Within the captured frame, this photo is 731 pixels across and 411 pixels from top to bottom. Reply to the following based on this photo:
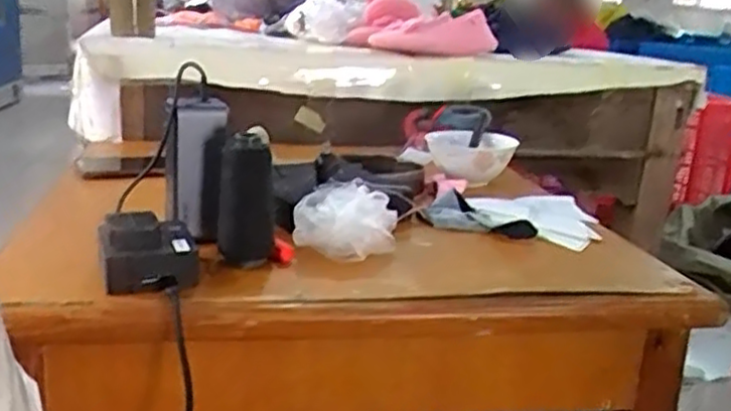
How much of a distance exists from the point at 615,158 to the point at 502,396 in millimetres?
800

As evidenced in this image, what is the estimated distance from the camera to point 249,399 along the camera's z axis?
0.608 meters

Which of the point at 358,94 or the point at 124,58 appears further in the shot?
the point at 358,94

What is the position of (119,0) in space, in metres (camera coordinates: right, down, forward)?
(-0.391, -0.325, 1.171)

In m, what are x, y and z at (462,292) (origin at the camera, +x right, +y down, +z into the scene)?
(0.084, 0.075, 0.639)

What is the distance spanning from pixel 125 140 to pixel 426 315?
68.5 cm

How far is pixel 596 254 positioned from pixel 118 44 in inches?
30.73

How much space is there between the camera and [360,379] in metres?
0.632

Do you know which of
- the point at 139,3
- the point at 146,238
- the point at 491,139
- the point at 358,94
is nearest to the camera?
the point at 146,238

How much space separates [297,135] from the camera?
48.59 inches

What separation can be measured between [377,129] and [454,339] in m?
0.685

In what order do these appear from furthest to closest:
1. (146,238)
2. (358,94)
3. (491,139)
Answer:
(358,94), (491,139), (146,238)

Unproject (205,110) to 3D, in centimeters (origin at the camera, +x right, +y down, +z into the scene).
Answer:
(-14.5, -8.7, 67.1)

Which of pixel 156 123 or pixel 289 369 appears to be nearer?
pixel 289 369

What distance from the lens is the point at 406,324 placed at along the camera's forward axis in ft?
2.023

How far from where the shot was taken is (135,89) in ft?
3.655

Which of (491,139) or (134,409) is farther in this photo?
(491,139)

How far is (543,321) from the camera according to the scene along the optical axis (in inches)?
24.02

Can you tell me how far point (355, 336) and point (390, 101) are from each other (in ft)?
2.392

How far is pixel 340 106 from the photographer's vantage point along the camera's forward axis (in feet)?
4.378

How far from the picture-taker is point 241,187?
2.043 feet

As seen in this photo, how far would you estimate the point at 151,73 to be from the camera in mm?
1111

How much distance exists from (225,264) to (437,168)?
431 mm
